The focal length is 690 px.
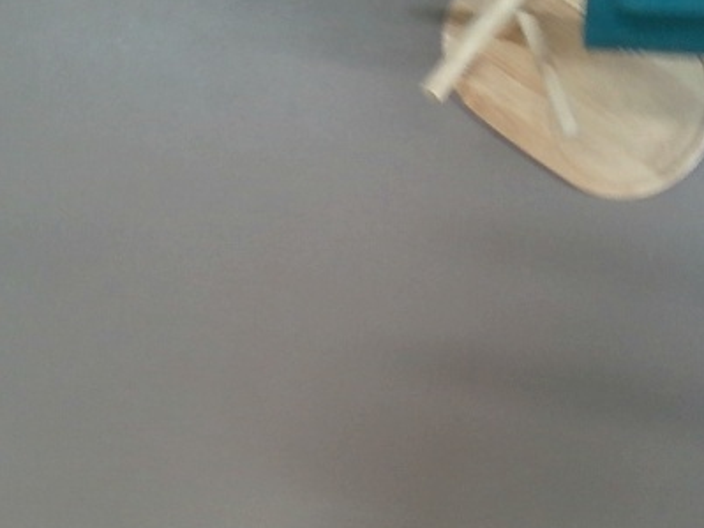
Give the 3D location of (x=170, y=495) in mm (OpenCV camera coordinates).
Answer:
(-167, 212, 614)

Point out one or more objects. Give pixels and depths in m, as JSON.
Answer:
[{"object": "rack", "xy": [630, 117], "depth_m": 0.518}]

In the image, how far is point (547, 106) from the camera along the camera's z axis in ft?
1.716

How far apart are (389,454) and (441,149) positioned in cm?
26.5

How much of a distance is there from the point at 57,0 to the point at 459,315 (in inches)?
15.58

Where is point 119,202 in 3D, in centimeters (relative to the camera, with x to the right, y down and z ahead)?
(-18.9, -4.9, 56.8)

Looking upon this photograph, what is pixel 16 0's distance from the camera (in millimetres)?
545

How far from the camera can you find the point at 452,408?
1.902 feet

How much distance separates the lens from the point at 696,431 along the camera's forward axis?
56.8 cm

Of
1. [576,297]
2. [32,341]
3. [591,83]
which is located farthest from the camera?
[32,341]

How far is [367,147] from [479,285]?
142 mm

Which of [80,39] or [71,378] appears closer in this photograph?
[80,39]

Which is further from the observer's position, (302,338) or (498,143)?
(302,338)

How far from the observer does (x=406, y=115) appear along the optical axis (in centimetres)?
54.0

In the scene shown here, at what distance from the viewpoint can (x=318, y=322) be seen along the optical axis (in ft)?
1.884

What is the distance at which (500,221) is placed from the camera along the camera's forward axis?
0.549 meters

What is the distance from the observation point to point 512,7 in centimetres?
28.7

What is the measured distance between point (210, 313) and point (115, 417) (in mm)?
134
